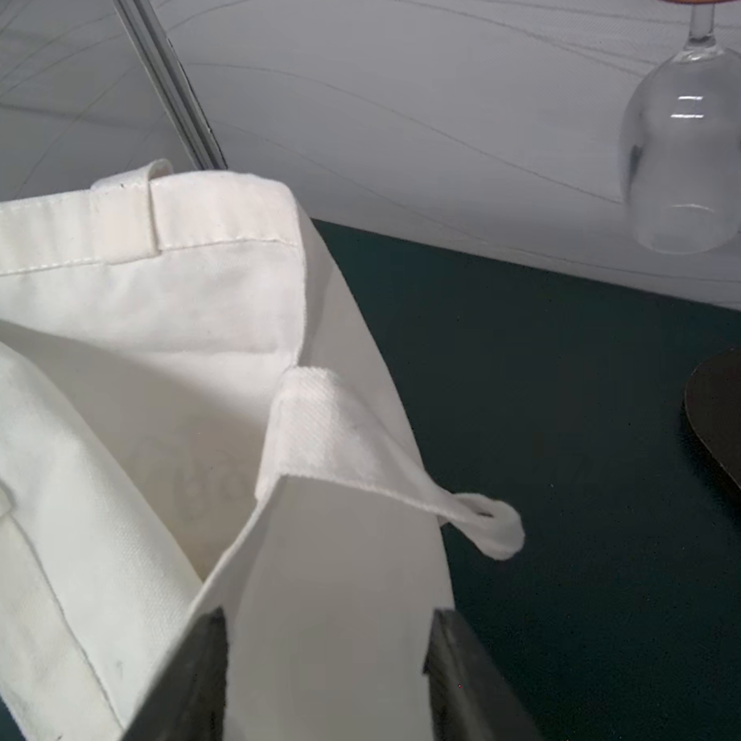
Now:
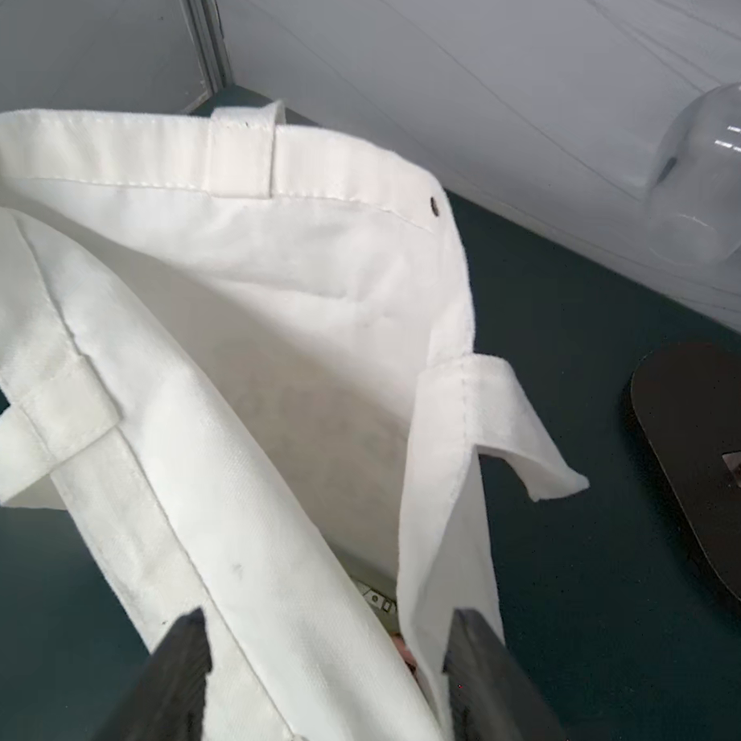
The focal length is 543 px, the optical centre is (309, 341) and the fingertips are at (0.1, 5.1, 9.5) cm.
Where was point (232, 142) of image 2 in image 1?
[112, 206]
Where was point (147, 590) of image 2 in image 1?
[40, 698]
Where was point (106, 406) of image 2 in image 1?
out of view
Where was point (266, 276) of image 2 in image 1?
[188, 340]
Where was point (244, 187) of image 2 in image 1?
[133, 249]
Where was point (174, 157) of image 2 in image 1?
[64, 232]
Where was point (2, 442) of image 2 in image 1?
out of view
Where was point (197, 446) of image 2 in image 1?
[82, 525]
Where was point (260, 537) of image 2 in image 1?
[139, 626]
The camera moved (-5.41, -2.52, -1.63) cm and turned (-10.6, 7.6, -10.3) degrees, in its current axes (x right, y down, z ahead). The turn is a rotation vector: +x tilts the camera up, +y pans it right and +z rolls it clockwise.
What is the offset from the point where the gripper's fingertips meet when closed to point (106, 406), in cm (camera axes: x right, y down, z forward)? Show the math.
Match in image 1: out of view, so can't triangulate
Depth by eye ≈ 17.5 cm
Right of the camera = (x − centre x) × depth / focal length = (106 − 309) × 17.5 / 543 = -6.5 cm
Down from the camera = (y − centre y) × depth / focal length = (406 − 341) × 17.5 / 543 = 2.1 cm
From the fingertips = (right, down, depth) − fingertips = (-6.5, 2.1, 17.5) − (0.1, 5.1, 9.5) = (-6.6, -3.0, 8.0) cm
Between the fingers? no
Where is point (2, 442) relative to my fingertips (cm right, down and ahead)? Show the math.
Match in image 1: out of view, so can't triangulate
Depth by eye ≈ 17.2 cm
Right of the camera ≈ -9.8 cm
Down from the camera ≈ 3.0 cm
From the fingertips = (right, down, depth) − fingertips = (-9.8, 3.0, 17.2) − (0.1, 5.1, 9.5) = (-9.9, -2.1, 7.7) cm
Between the fingers? no
